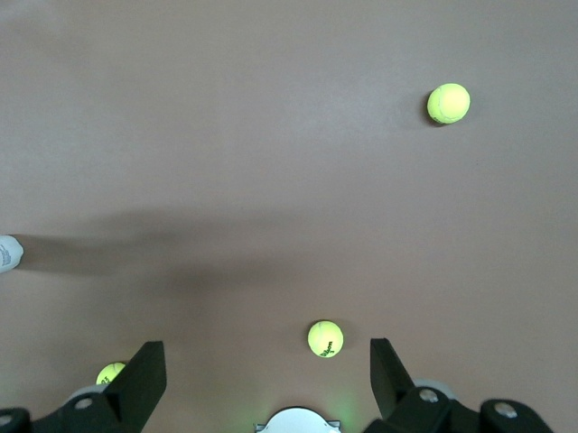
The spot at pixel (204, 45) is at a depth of 62.5cm.
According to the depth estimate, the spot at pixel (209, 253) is 69.7cm from the camera.
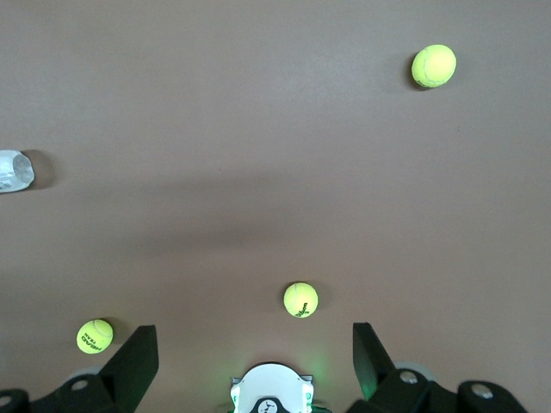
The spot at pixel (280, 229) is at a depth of 66.7cm.
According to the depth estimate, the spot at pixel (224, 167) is 63.7cm from the camera.
